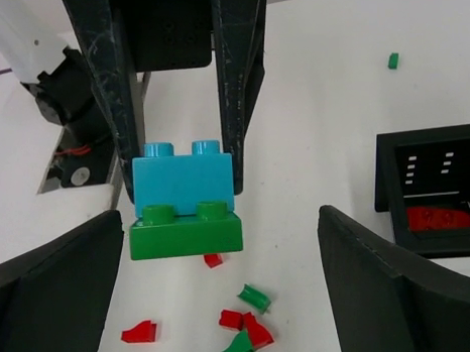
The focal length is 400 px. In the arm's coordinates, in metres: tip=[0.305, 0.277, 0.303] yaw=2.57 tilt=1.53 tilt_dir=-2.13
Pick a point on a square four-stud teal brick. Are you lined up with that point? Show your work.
Square four-stud teal brick: pixel (182, 182)
Where the gripper would land if it went straight down: (219, 216)
Error right in the image ~ -0.006 m
Error up in the image ~ -0.002 m
Image right, in the arm's axes = (cos(yaw), sin(yaw)) = (cos(2.57), sin(2.57)) = (-0.841, 0.541)
Image up, in the arm's axes = (-sin(yaw), cos(yaw)) = (-0.541, -0.841)
Move = error right * image right + error up * image up = -0.006 * (-0.841, 0.541) + (-0.002) * (-0.541, -0.841) = (0.006, -0.002) m
Target = tip + move = (0.305, 0.277) + (0.006, -0.002) = (0.311, 0.275) m
Length of the move = sqrt(0.006**2 + (-0.002)**2) = 0.006 m
Lined up (within 0.02 m)? 0.006 < 0.02, so yes
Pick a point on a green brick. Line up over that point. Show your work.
Green brick: pixel (161, 235)
Where the gripper would land if it went straight down: (219, 216)
Error right in the image ~ -0.010 m
Error up in the image ~ -0.022 m
Image right, in the arm's axes = (cos(yaw), sin(yaw)) = (cos(2.57), sin(2.57)) = (-0.841, 0.541)
Image up, in the arm's axes = (-sin(yaw), cos(yaw)) = (-0.541, -0.841)
Move = error right * image right + error up * image up = -0.010 * (-0.841, 0.541) + (-0.022) * (-0.541, -0.841) = (0.020, 0.013) m
Target = tip + move = (0.305, 0.277) + (0.020, 0.013) = (0.325, 0.290) m
Length of the move = sqrt(0.020**2 + 0.013**2) = 0.024 m
Lined up before moving (within 0.02 m)? 0.024 >= 0.02, so no
